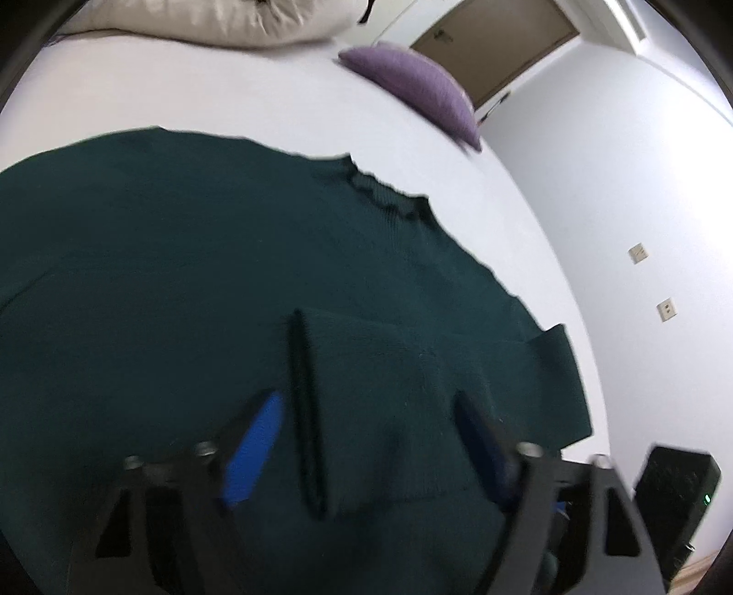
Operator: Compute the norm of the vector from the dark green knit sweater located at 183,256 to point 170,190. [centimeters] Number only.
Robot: 4.6
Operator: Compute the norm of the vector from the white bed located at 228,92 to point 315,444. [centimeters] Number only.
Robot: 32.1
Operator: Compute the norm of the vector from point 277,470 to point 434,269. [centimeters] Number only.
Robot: 18.6
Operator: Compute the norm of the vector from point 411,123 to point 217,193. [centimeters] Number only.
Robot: 46.6
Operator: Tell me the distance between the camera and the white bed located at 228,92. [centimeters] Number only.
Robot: 19.3
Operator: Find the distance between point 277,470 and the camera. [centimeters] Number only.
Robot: 10.2
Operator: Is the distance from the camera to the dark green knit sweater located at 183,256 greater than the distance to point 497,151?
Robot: no
